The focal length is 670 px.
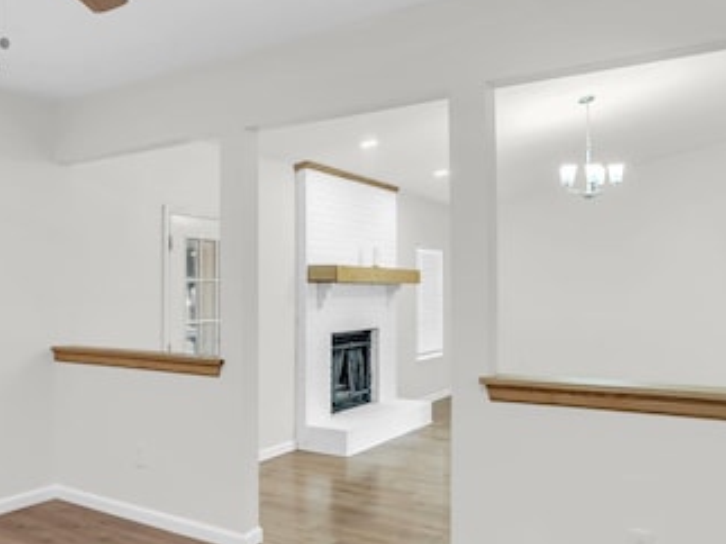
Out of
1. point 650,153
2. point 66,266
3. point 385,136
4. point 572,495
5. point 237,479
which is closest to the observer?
point 572,495

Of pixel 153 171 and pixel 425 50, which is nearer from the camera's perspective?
pixel 425 50

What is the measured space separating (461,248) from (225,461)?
1.69 m

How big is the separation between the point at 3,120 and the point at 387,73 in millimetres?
2439

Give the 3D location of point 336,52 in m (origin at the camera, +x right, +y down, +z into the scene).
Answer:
(-0.14, -1.02, 3.20)

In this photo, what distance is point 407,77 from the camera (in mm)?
3028

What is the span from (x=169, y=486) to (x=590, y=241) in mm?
6067

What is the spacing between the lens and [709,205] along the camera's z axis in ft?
25.2

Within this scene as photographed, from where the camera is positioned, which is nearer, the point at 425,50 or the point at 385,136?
the point at 425,50

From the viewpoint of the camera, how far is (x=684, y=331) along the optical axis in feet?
25.6

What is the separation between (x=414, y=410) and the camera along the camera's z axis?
666 centimetres

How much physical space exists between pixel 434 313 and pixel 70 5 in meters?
6.45

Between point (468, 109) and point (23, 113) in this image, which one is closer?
point (468, 109)

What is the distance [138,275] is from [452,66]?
284 cm

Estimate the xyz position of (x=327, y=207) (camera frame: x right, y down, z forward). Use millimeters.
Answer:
(-352, -570, 6051)

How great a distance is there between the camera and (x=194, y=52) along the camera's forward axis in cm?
339

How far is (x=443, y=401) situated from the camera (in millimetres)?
8508

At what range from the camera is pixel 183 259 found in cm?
513

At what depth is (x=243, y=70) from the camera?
3.45m

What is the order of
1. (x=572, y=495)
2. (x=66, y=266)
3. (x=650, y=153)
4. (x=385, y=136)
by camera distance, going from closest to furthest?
(x=572, y=495) → (x=66, y=266) → (x=385, y=136) → (x=650, y=153)

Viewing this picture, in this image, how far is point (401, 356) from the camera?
7.59 metres

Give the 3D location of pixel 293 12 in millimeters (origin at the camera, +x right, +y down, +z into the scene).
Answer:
(-322, -1136, 2973)

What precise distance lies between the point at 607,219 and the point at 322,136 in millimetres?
4479
